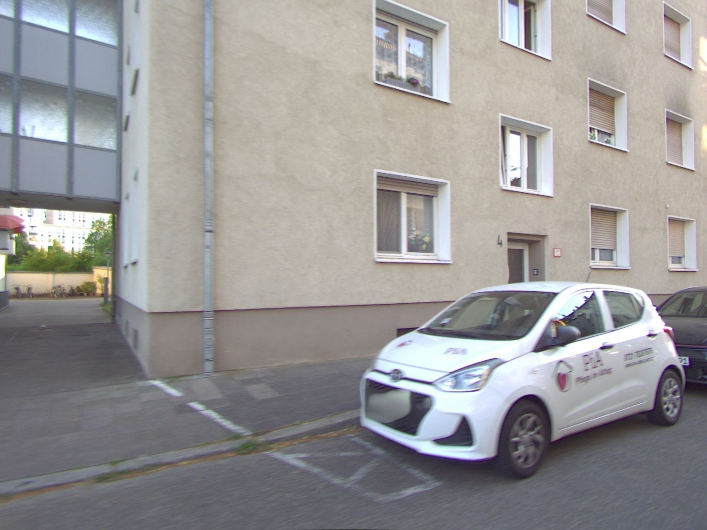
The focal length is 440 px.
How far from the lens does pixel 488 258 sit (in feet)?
30.0

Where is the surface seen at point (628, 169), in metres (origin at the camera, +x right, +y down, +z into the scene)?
(7.62, -2.53, 12.10)

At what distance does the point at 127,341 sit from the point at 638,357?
27.5ft

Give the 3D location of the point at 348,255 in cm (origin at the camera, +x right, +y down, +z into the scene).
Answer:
(-9, -15, 740)

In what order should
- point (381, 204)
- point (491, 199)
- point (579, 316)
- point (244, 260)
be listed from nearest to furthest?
1. point (579, 316)
2. point (244, 260)
3. point (381, 204)
4. point (491, 199)

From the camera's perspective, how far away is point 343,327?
736 cm

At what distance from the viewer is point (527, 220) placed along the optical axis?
981cm

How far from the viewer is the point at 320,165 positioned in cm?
709

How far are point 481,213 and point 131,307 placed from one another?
7.04 m

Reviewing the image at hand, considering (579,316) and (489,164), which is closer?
(579,316)

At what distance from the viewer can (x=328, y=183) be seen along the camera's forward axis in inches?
284

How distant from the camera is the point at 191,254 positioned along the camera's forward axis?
20.0 ft

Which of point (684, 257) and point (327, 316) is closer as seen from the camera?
point (327, 316)

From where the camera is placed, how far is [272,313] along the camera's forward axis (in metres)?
6.70

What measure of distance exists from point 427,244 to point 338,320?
112 inches

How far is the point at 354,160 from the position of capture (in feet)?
24.7

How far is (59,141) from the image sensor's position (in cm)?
1098

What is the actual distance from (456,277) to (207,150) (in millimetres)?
5143

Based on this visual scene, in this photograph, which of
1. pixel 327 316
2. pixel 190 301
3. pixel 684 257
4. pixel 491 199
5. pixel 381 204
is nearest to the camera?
pixel 190 301

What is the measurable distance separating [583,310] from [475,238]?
466 cm

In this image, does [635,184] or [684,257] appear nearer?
[635,184]

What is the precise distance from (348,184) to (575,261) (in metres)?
6.61

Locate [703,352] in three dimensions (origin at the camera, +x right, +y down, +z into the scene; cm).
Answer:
(450, 108, 561)
